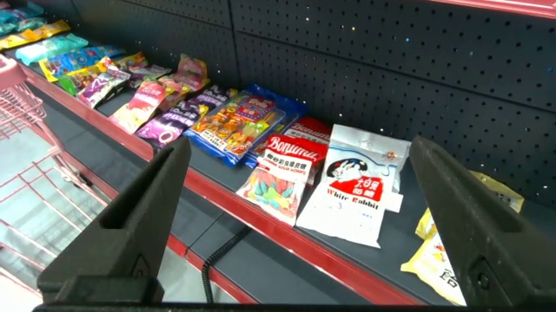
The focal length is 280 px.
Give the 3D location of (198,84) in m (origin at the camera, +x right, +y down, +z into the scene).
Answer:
(-0.230, -0.208, 0.824)

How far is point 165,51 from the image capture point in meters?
0.921

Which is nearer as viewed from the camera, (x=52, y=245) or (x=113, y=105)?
(x=113, y=105)

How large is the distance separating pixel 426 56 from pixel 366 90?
132mm

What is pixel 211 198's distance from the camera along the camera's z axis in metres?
0.587

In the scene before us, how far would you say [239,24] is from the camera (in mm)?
680

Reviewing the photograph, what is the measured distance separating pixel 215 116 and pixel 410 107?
0.424 meters

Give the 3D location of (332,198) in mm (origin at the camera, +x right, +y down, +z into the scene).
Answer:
(95, 74, 503)

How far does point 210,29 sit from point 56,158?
0.795 metres

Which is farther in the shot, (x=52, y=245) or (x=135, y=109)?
(x=52, y=245)

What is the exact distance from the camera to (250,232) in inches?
36.72

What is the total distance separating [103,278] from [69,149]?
146.4 centimetres

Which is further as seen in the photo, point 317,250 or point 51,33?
point 51,33

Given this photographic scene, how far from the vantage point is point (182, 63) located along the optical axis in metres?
0.892

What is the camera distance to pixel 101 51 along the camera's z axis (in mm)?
989

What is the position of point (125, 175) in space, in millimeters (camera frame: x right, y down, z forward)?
(-608, 77, 1135)

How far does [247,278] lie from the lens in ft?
2.766

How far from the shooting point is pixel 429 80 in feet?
1.701

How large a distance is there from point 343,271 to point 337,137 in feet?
0.824

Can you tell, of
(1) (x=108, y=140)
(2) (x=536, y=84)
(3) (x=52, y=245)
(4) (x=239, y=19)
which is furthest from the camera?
(1) (x=108, y=140)

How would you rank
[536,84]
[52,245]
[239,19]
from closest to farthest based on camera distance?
1. [536,84]
2. [239,19]
3. [52,245]

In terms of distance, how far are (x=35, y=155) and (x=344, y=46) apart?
65.99 inches

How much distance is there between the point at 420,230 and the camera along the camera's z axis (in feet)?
1.578
